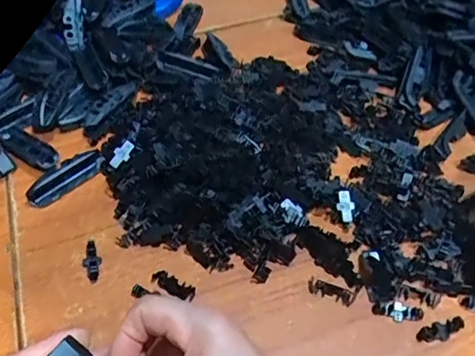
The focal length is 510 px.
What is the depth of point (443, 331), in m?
0.358
